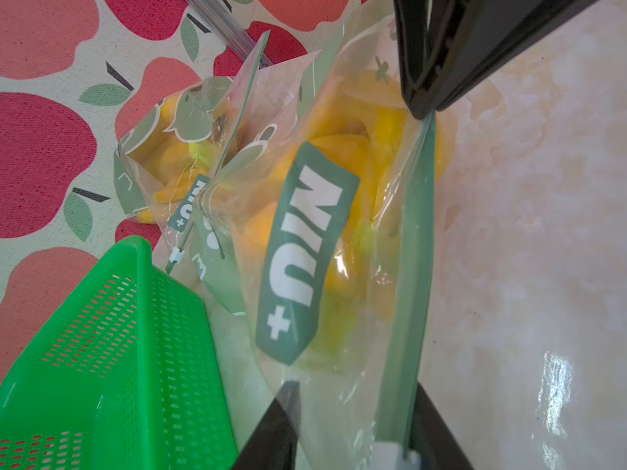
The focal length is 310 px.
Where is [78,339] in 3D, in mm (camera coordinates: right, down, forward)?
(-264, 111, 405)

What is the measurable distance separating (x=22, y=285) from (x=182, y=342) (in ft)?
1.093

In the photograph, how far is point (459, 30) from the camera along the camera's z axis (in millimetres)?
61

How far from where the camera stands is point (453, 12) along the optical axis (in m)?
0.062

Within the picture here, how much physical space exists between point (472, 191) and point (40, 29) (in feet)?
1.942

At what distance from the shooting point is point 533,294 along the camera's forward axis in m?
0.181

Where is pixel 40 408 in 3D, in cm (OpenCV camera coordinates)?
(-29.8, 18.0, 40.3)

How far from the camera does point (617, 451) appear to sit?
13.7cm

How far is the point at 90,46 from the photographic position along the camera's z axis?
50.0cm

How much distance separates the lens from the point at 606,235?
6.52 inches

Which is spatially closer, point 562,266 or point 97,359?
point 562,266

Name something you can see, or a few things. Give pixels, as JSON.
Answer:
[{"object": "green zip strip", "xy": [415, 259]}]

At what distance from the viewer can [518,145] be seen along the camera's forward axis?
219 millimetres

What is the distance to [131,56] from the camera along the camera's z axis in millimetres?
533

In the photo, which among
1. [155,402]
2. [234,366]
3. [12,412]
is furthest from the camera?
[12,412]

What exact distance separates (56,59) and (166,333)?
1.432 ft

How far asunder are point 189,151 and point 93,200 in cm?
21.7

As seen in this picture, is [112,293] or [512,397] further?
[112,293]
